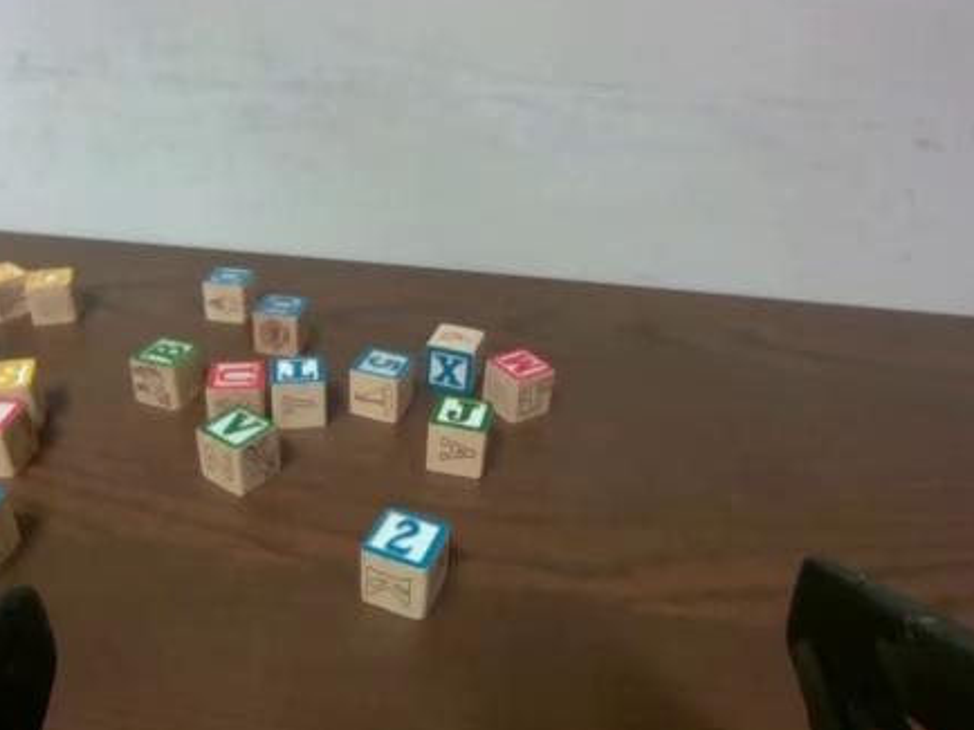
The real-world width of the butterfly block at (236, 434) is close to 4.3cm.
